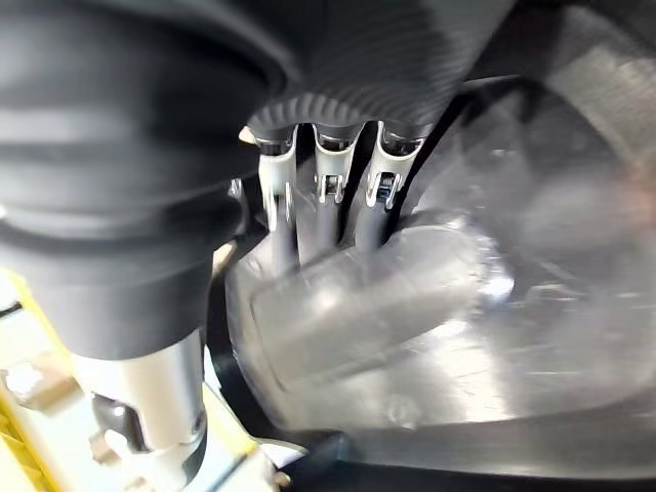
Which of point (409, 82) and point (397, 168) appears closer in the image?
point (409, 82)

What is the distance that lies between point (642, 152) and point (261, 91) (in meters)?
0.13

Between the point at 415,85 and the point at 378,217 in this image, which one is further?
the point at 378,217

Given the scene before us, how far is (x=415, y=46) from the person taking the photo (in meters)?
0.06

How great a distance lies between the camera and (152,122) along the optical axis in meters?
0.05

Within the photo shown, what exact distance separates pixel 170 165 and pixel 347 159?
0.371 ft

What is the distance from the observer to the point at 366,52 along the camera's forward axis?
0.06 metres

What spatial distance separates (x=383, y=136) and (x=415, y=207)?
0.236ft

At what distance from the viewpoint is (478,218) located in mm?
163

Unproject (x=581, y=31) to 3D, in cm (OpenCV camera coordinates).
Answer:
(9.2, -7.9, 10.8)

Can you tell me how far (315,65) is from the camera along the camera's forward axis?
0.06m

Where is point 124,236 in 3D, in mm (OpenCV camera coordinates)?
(-31, -4, 54)

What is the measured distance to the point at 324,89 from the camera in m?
0.07

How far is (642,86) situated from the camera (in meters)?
0.10

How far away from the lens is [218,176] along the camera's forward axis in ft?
0.19

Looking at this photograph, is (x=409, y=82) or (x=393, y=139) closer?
(x=409, y=82)

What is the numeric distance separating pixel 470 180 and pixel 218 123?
139mm

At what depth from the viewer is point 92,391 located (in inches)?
2.92

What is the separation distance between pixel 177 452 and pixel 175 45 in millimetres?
95

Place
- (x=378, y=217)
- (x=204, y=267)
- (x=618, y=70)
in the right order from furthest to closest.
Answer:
1. (x=378, y=217)
2. (x=618, y=70)
3. (x=204, y=267)

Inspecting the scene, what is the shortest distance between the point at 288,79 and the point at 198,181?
27mm

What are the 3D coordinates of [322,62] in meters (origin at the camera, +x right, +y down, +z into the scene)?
(0.002, -0.040, 0.064)

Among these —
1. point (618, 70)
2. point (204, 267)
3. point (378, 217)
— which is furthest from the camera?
point (378, 217)
